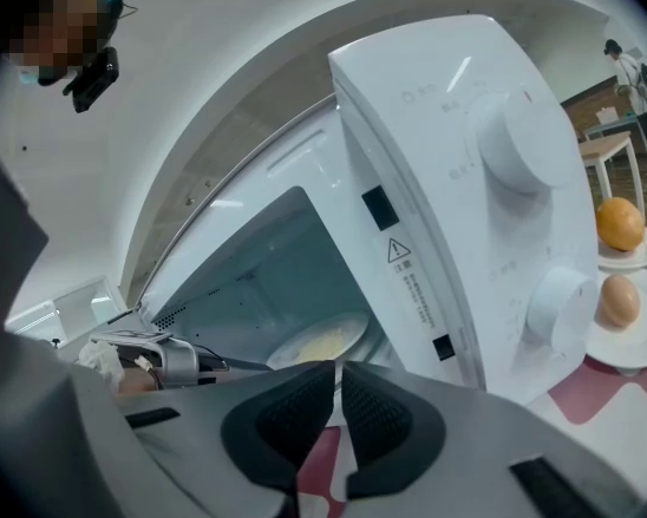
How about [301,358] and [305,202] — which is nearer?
[305,202]

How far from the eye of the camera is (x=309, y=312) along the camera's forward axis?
0.414 metres

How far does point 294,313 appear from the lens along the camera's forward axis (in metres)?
0.427

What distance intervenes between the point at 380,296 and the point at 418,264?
0.095ft

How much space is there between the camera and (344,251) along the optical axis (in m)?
0.100

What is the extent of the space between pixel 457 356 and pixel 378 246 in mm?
100

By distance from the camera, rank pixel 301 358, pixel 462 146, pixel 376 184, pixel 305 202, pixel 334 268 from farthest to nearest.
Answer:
pixel 334 268
pixel 301 358
pixel 305 202
pixel 376 184
pixel 462 146

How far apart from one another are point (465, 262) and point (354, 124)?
80mm

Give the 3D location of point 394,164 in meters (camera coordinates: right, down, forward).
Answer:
(0.028, -0.038, 0.063)

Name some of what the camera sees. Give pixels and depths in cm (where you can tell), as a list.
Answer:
- knob panel (484,203): 4.8 cm
- egg (618,301)

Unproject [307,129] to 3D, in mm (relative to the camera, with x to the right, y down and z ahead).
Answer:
(-10, -73, 89)

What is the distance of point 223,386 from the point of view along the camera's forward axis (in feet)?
0.203

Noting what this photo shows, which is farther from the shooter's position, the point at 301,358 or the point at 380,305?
the point at 301,358

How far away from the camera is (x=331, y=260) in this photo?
14.65 inches

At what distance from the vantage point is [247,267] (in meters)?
0.374

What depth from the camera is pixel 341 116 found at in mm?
82

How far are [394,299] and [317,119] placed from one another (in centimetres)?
11.3

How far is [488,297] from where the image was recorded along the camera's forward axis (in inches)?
2.14
